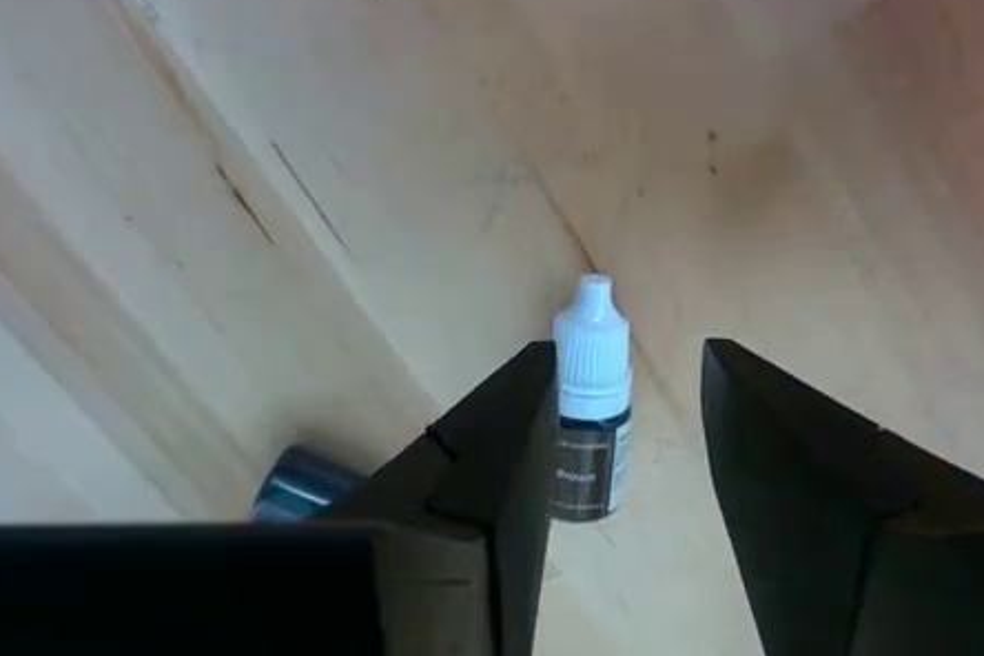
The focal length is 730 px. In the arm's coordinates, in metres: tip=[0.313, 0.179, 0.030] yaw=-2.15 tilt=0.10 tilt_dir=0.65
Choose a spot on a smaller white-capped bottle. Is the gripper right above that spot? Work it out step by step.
Smaller white-capped bottle: at (588, 329)
Going straight down, the gripper lands at: (649, 286)
Gap right in the image ≈ -0.011 m
Gap up in the image ≈ -0.004 m
Image right, in the arm's axes = (cos(yaw), sin(yaw)) = (cos(-2.15), sin(-2.15)) = (-0.547, -0.837)
Image up, in the arm's axes = (-sin(yaw), cos(yaw)) = (0.837, -0.547)
Move = gap right × image right + gap up × image up = -0.011 × (-0.547, -0.837) + (-0.004) × (0.837, -0.547) = (0.003, 0.011) m
Target = tip + move = (0.313, 0.179) + (0.003, 0.011) = (0.316, 0.190) m
Distance to move = √(0.003² + 0.011²) = 0.011 m
Lined up (within 0.02 m)? 0.011 < 0.02, so yes
